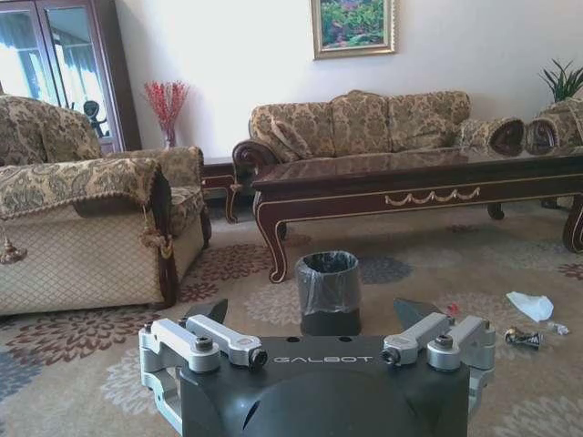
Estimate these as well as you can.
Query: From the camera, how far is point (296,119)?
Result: Maybe 3.270 m.
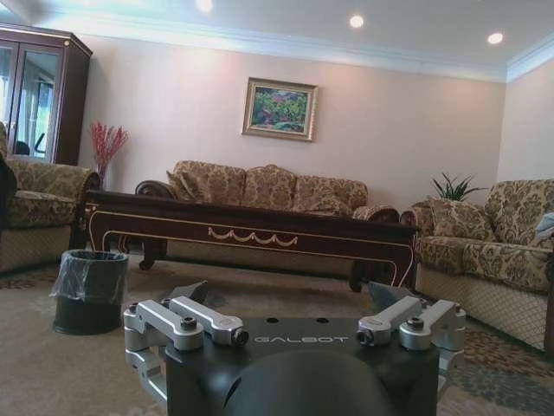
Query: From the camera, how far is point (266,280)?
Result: Maybe 2.518 m.
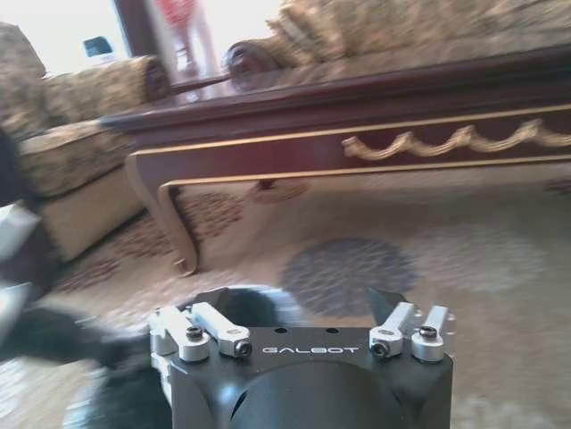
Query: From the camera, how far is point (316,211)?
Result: Maybe 1.356 m.
